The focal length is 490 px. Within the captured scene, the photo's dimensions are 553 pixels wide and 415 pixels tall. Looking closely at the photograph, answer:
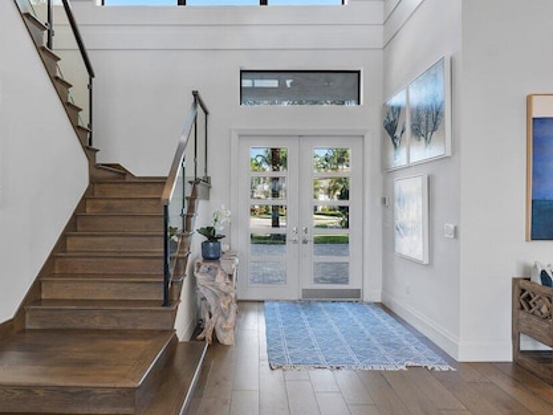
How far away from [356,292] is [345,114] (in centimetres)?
239

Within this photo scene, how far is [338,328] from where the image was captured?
16.7 ft

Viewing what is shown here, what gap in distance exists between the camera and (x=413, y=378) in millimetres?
3673

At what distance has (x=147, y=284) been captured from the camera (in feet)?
12.8

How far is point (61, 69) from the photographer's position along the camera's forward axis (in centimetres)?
459

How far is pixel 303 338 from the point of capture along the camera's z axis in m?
4.66

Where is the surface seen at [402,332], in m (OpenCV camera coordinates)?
(1.27, 1.26, 4.99)

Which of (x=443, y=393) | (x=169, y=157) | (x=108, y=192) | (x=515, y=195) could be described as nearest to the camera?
(x=443, y=393)

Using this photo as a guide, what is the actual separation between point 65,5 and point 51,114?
1305 mm

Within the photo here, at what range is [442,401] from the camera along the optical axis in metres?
3.25

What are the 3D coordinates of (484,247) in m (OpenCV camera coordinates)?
(1.71, 0.33, 4.13)

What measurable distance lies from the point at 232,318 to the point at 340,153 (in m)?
3.10

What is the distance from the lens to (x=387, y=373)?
3776 mm

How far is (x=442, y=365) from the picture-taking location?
3971 mm

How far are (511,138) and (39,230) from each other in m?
3.96

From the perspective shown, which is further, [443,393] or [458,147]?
[458,147]

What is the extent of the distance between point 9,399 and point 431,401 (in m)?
2.58

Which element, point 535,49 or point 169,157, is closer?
point 535,49

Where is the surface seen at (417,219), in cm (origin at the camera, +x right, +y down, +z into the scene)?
(144, 13, 511)

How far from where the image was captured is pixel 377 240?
6.59 meters

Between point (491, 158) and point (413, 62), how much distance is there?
170cm

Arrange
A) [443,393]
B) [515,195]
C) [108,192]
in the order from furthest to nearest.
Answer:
[108,192] → [515,195] → [443,393]
